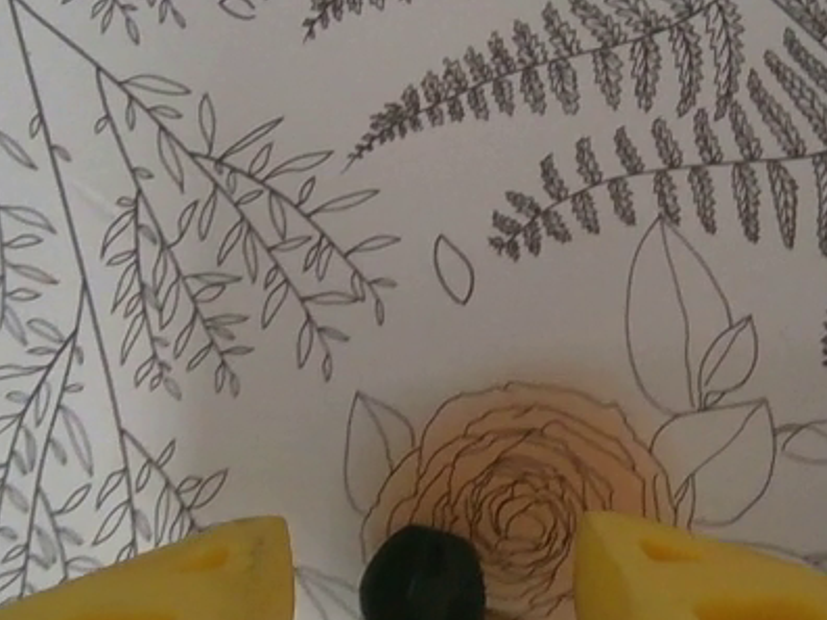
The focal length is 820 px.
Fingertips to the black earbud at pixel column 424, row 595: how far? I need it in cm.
approx 1.2 cm

